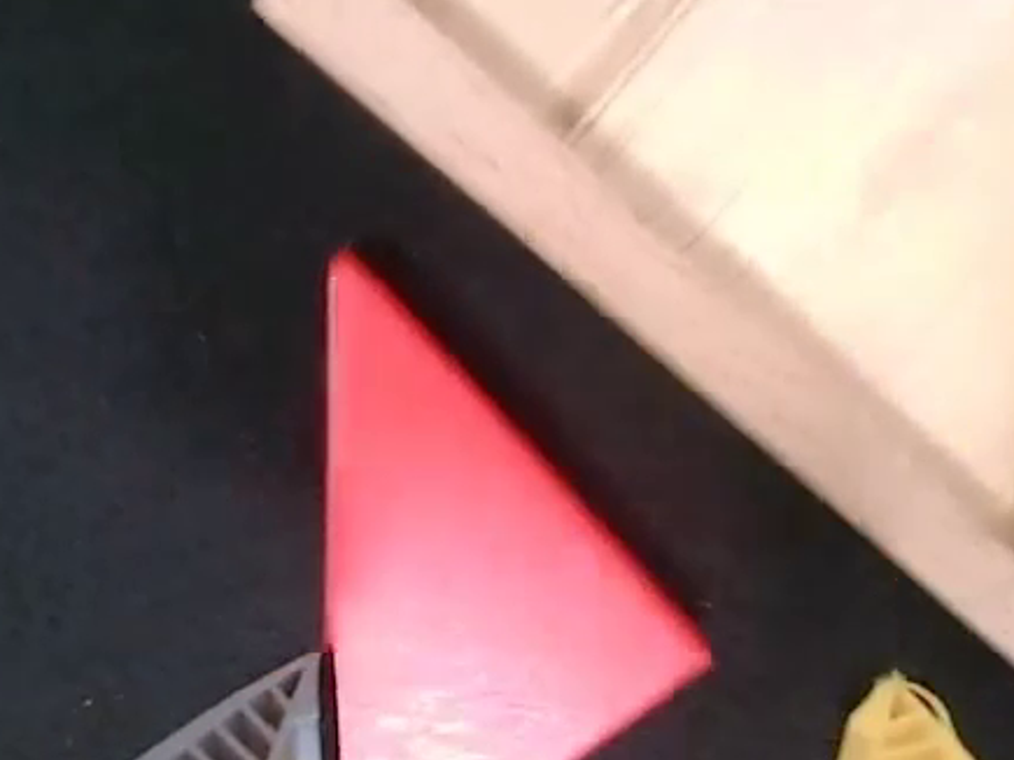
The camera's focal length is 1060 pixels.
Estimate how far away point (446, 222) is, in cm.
12.6
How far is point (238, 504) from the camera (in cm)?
14.0
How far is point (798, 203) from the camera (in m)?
0.118
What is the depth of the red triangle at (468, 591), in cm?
13.4
